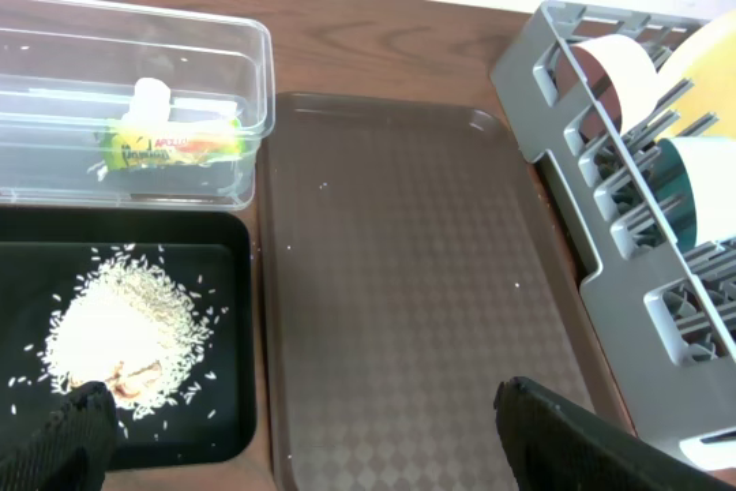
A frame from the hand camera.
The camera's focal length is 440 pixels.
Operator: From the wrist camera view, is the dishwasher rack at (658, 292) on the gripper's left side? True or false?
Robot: False
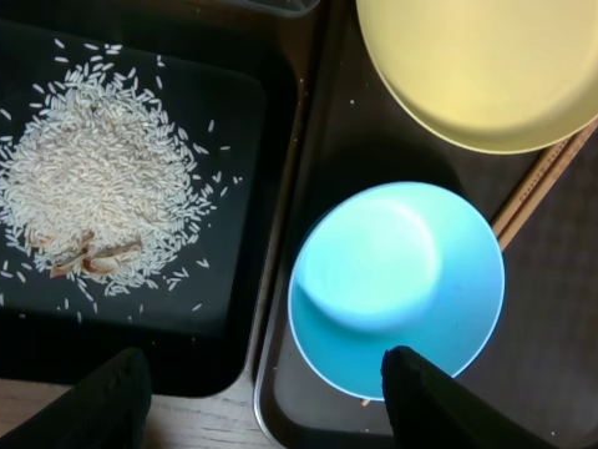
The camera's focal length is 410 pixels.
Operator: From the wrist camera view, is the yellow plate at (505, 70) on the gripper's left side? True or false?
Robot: False
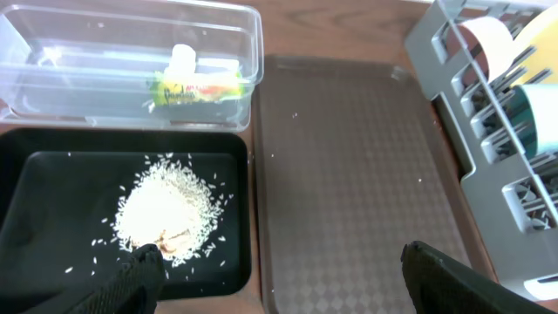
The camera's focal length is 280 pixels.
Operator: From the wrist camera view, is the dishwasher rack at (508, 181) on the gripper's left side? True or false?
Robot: False
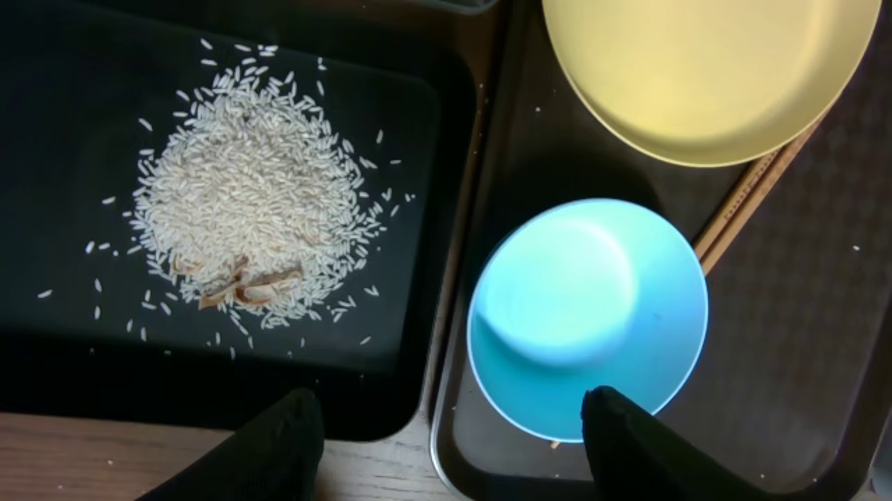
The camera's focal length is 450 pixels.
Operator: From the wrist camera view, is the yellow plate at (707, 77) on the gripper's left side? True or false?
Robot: False
